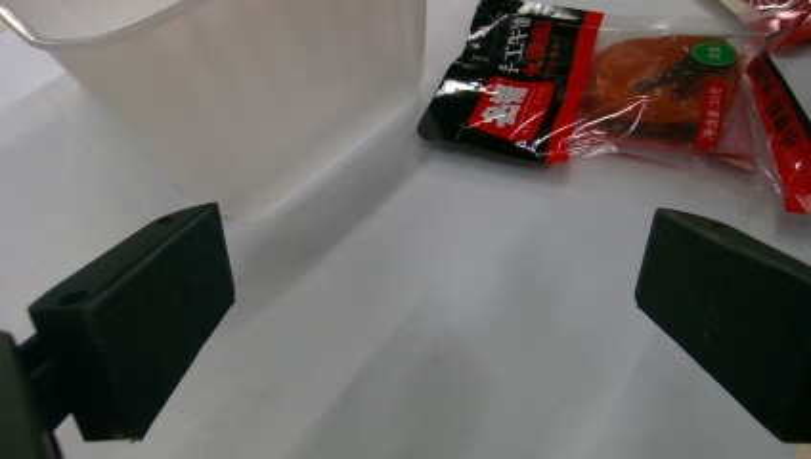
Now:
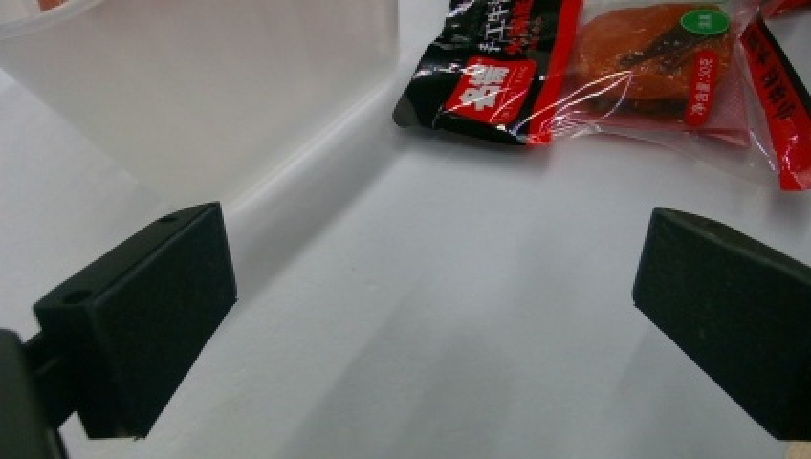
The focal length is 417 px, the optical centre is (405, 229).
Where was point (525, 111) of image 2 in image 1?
[544, 130]
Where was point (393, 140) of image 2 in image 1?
[416, 152]
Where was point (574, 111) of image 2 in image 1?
[591, 131]
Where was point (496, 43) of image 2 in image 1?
[515, 64]
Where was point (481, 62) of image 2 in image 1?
[501, 82]
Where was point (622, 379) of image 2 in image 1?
[639, 385]
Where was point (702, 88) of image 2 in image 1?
[712, 115]
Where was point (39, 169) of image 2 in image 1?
[68, 167]
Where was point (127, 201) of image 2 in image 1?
[155, 201]
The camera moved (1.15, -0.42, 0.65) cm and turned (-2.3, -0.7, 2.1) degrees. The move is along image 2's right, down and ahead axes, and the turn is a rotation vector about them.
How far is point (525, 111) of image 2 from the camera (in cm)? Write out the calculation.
Match in image 1: (544, 130)
Lens distortion: small
With the camera's turn undone = (544, 130) rotated by (2.3, 0.7, -2.1) degrees = (547, 106)
Disparity in x = 547 - 525 = 22 px
Pixels from centre = 547 - 405 = 142 px
Depth = (focal length * move right - pixels from centre * move ahead) / disparity = (417 * 1.15 - 142 * 0.65) / 22 = (479.55 - 92.3) / 22 = 387.25 / 22 = 17.6 cm
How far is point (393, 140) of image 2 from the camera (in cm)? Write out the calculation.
Match in image 1: (416, 152)
Lens distortion: small
With the camera's turn undone = (416, 152) rotated by (2.3, 0.7, -2.1) degrees = (418, 134)
Disparity in x = 418 - 393 = 25 px
Pixels from centre = 418 - 405 = 13 px
Depth = (focal length * move right - pixels from centre * move ahead) / disparity = (417 * 1.15 - 13 * 0.65) / 25 = (479.55 - 8.45) / 25 = 471.1 / 25 = 18.8 cm
